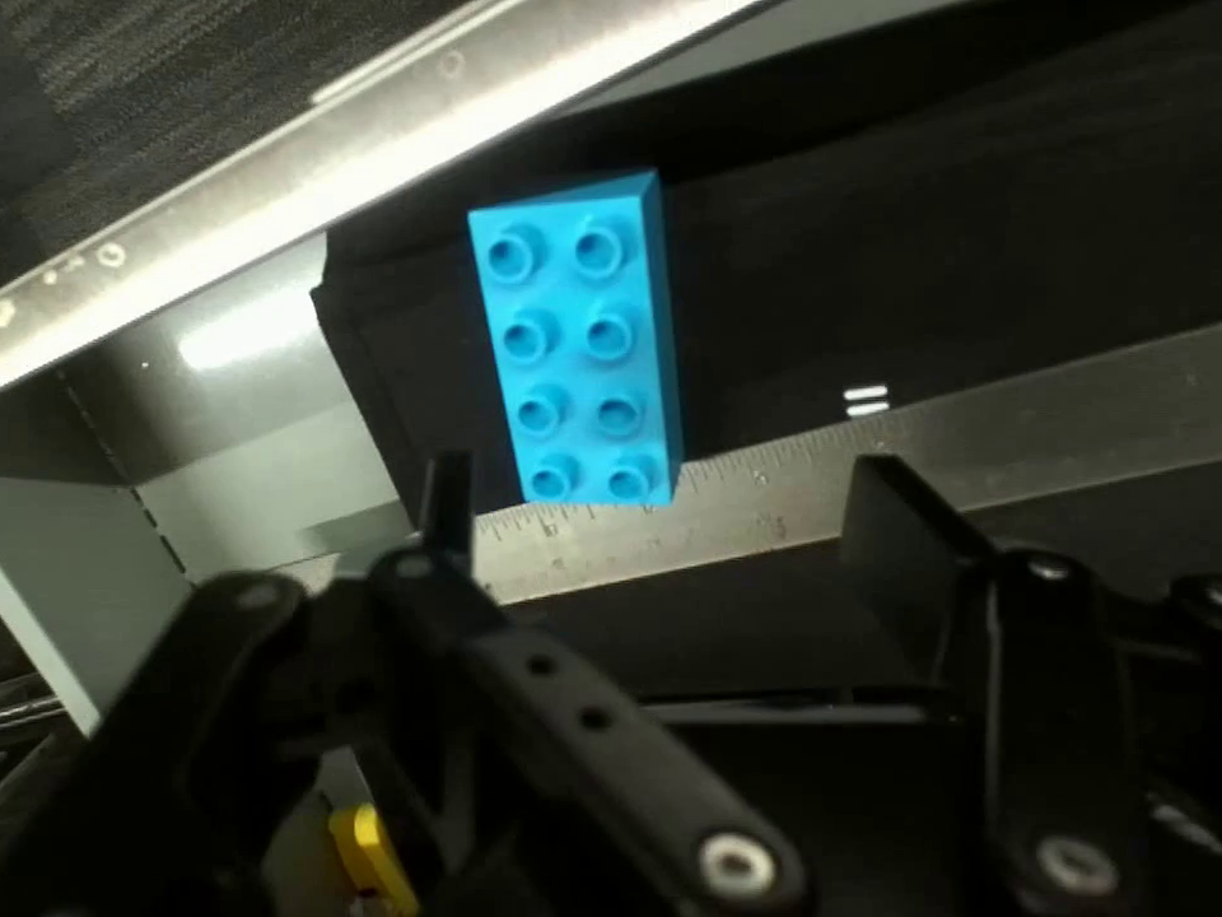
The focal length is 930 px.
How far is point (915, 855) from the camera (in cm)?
7.8
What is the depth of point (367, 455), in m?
0.265
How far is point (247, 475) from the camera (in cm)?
28.1
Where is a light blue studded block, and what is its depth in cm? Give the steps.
Position in the image: (567, 246)
Opposite edges: (561, 192), (616, 503)
Size in pixels = √((616 − 561)² + (503 − 192)²) = 316 px
True size ≈ 6.1 cm
Distance from the camera = focal length × true size / size in pixels = 930 × 6.1 / 316 = 18.0 cm
